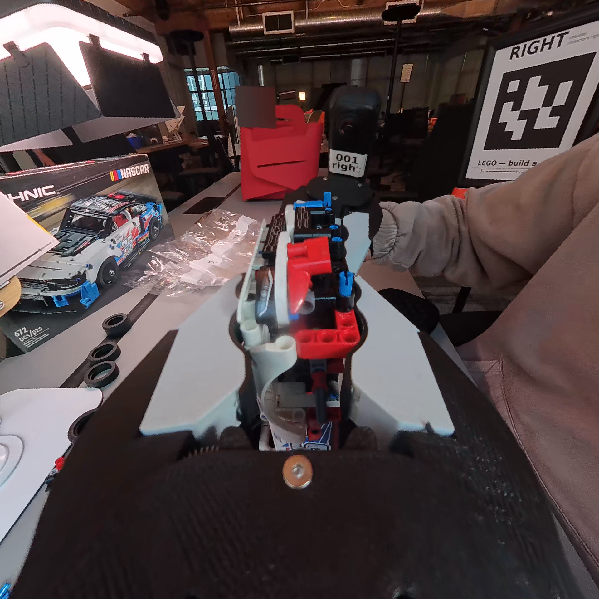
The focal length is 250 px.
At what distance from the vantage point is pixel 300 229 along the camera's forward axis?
0.12 meters

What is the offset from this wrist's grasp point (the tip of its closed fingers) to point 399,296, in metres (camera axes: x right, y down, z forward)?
(0.195, 0.008, 0.339)

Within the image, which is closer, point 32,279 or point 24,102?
point 24,102

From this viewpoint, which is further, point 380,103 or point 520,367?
point 520,367

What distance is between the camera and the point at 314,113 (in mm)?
2383

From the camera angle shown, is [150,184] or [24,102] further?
[150,184]

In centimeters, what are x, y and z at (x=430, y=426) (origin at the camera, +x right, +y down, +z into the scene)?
(3.2, 3.1, 6.2)

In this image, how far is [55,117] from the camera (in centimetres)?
32.2

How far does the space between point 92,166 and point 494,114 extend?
0.89m

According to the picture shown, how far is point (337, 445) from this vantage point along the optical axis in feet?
0.45

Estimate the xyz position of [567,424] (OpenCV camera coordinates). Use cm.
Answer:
(24.3, 11.3, 22.8)

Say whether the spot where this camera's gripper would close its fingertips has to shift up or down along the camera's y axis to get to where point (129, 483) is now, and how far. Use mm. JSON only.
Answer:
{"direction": "down", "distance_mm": 52}

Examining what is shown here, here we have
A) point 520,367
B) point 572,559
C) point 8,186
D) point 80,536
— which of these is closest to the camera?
point 80,536

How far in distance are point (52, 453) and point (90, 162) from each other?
1.630ft

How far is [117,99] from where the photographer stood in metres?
0.34

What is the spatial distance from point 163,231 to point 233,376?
686mm

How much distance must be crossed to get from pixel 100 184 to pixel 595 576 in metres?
0.83

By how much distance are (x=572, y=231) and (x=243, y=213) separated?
34.45 inches

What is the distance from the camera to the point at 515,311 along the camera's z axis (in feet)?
0.99

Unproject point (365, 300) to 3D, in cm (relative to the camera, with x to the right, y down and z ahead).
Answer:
(2.8, 0.0, 10.9)

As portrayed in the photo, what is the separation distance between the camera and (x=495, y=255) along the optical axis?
0.34 m

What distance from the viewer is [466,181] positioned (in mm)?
695

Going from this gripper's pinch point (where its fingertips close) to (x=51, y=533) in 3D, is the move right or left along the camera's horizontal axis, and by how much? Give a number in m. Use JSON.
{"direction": "left", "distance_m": 0.044}

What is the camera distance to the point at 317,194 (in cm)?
26.6

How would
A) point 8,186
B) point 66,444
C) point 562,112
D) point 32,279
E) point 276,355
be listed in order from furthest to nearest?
point 562,112 > point 32,279 > point 8,186 > point 66,444 > point 276,355

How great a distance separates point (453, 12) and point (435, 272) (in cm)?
765.4

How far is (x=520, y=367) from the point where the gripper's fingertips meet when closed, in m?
0.30
